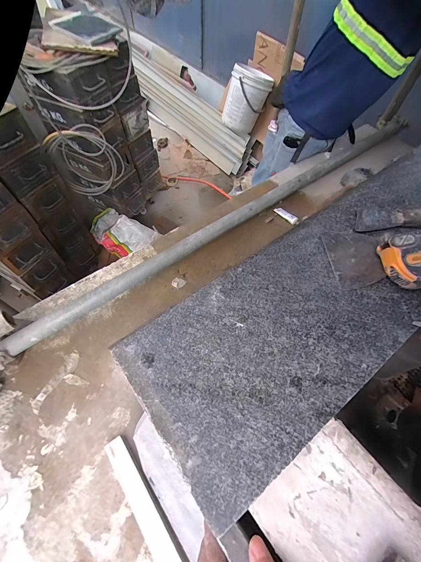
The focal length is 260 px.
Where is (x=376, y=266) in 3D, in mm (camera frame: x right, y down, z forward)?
(228, -19, 358)

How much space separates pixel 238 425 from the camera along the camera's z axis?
26.2cm

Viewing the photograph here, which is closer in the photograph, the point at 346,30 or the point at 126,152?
the point at 346,30

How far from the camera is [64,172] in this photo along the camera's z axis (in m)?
1.529

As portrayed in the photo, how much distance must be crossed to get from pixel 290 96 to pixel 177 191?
1361 millimetres

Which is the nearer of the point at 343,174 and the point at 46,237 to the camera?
the point at 343,174

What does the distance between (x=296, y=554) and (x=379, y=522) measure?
8.4 centimetres

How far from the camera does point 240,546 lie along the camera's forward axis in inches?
8.99

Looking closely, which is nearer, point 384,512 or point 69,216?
point 384,512

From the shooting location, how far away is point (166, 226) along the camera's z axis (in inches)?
81.24

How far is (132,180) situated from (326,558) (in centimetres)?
190.0

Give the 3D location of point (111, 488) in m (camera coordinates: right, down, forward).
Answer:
(-0.211, 0.443, 0.556)

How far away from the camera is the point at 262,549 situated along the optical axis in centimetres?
22.7

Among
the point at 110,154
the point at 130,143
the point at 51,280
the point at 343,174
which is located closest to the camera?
the point at 343,174

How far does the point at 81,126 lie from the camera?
1209mm

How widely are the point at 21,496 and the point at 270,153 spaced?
55.53 inches

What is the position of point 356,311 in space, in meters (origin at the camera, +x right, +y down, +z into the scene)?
(0.185, 0.039, 0.330)

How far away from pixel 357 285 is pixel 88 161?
1.665 meters

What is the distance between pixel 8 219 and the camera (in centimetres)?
110.2

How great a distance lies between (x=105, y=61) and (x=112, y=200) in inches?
29.20

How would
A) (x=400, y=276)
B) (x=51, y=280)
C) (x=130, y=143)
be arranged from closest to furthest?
(x=400, y=276) → (x=51, y=280) → (x=130, y=143)

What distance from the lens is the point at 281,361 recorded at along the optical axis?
29.6cm

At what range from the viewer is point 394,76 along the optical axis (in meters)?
0.945
